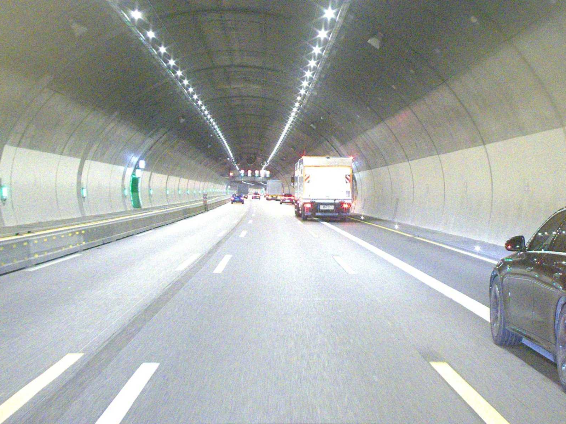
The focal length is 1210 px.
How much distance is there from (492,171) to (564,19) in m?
15.7

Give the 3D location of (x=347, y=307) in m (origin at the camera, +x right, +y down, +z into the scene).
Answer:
(0.85, 1.25, 15.90)

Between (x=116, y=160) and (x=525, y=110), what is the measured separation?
4500cm

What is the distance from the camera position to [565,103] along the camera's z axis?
2697 centimetres

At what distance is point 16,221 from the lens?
45.2m

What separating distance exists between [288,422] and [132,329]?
5457 mm

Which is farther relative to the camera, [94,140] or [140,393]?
[94,140]

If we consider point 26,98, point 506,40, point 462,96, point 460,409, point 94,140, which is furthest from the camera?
point 94,140

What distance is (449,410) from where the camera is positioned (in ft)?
27.9

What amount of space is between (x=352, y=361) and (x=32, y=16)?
25.9 meters

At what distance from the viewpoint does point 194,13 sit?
44.8m

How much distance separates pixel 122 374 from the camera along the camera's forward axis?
9.97 meters

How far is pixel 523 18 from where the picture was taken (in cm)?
2543

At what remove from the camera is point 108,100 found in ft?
185

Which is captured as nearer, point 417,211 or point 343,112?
point 417,211

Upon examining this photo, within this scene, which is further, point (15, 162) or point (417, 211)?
point (417, 211)

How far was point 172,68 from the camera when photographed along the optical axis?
193 ft

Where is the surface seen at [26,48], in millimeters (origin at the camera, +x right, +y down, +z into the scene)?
(-7852, -4963, 37195)

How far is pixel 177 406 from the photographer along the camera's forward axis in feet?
28.3

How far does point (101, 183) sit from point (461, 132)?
3142 centimetres

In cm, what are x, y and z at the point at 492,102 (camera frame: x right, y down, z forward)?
(592, -305, 3411)

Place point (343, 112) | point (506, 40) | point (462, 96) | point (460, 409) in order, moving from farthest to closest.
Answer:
1. point (343, 112)
2. point (462, 96)
3. point (506, 40)
4. point (460, 409)

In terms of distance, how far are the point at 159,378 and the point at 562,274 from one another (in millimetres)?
3353
